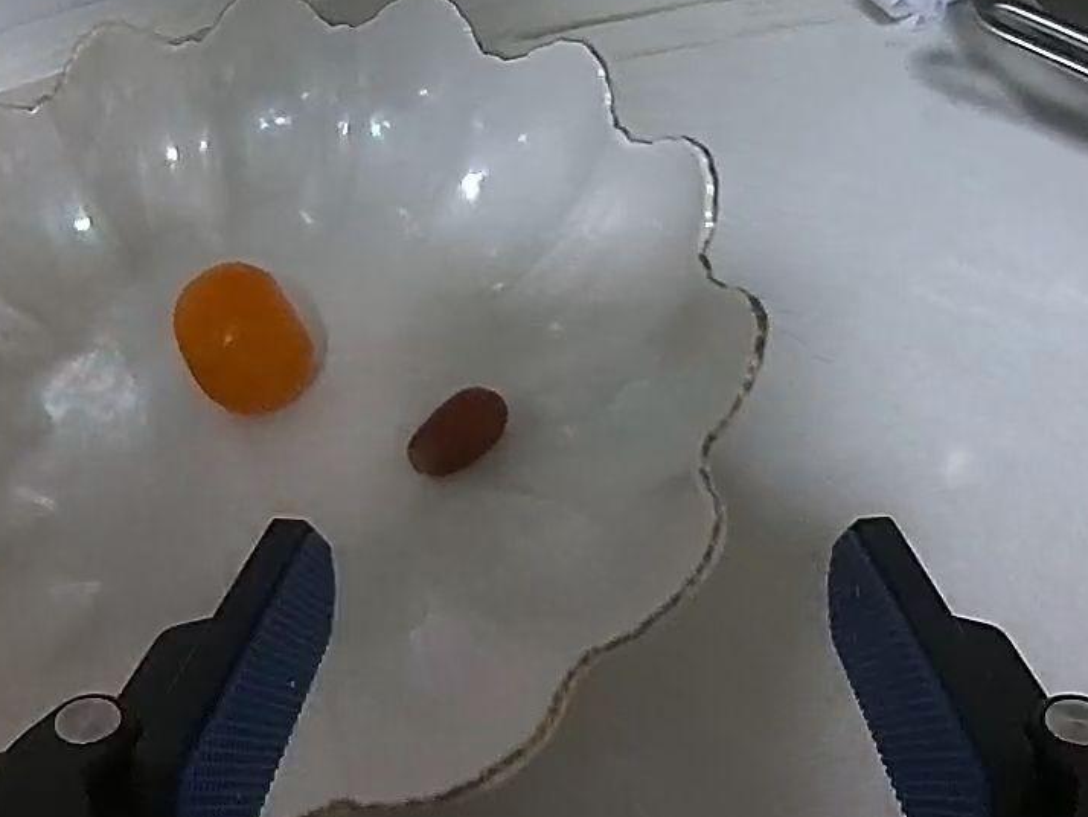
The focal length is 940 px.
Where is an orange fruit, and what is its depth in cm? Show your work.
Pixel: (249, 337)
Edges: (199, 275), (286, 406)
Size in pixels = √((286 - 199)² + (406 - 275)²) = 157 px
Actual size ≈ 4.6 cm
Depth = focal length × actual size / size in pixels = 940 × 4.6 / 157 = 27.5 cm
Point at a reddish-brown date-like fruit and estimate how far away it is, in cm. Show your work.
Pixel: (457, 432)
Edges: (419, 474), (499, 394)
Size in pixels = √((499 - 419)² + (474 - 394)²) = 113 px
Actual size ≈ 3.2 cm
Depth = focal length × actual size / size in pixels = 940 × 3.2 / 113 = 26.6 cm
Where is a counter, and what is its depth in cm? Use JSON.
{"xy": [1026, 390], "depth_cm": 30.2}
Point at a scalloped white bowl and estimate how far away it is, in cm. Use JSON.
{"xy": [660, 177], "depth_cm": 27.6}
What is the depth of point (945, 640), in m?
0.08
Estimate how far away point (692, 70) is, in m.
0.41
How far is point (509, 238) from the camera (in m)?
0.31
